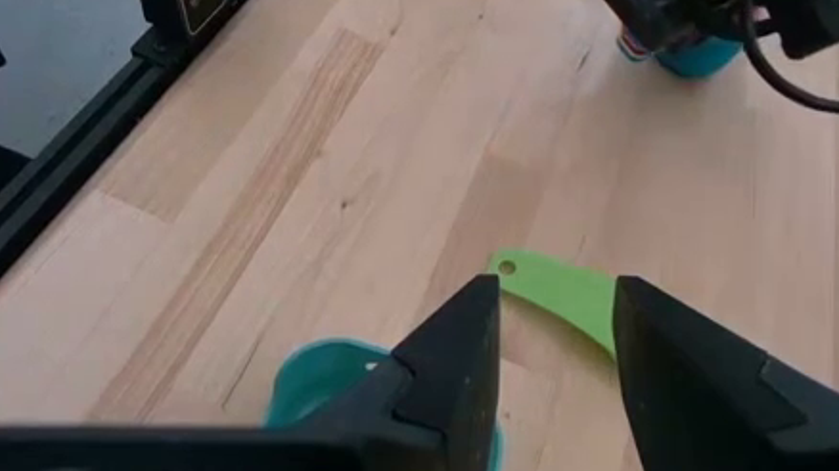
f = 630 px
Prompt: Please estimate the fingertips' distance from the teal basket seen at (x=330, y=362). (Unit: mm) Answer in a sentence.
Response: The Euclidean distance from the gripper fingertips to the teal basket seen at (x=330, y=362) is 208 millimeters.

